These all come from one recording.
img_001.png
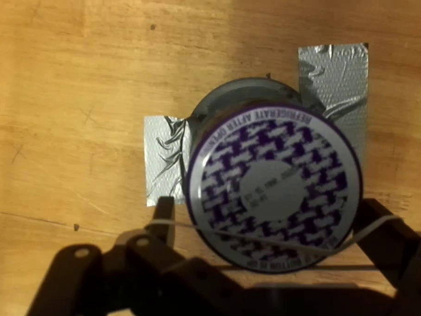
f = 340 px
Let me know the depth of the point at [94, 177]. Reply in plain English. Along the camera's viewing axis, the point at [94, 177] is 26.4cm out.
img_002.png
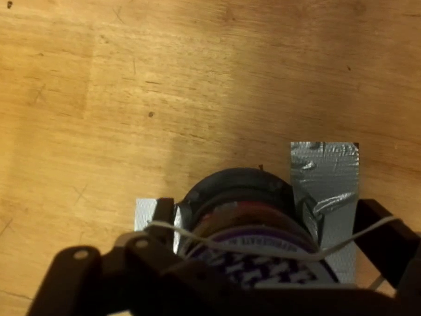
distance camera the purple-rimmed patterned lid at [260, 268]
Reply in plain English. The purple-rimmed patterned lid at [260, 268] appears at a camera distance of 12.4cm.
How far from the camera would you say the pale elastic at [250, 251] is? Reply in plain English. From the lens, the pale elastic at [250, 251] is about 12.7cm away.
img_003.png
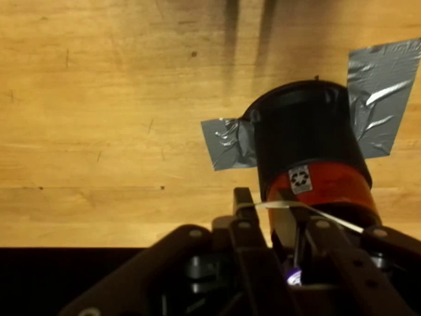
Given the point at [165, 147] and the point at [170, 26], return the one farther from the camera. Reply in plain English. Measured from the camera, the farther of the point at [165, 147] and the point at [170, 26] is the point at [165, 147].
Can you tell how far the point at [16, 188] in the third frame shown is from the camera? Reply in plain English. The point at [16, 188] in the third frame shown lies at roughly 38.2cm from the camera.
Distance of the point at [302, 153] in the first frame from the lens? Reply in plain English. The camera is separated from the point at [302, 153] in the first frame by 12.2cm.
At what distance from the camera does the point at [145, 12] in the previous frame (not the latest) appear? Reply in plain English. The distance from the camera to the point at [145, 12] in the previous frame (not the latest) is 25.3cm.
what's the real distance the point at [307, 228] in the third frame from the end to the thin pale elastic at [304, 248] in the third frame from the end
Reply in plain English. Going straight from the point at [307, 228] in the third frame from the end to the thin pale elastic at [304, 248] in the third frame from the end covers 0.7cm.
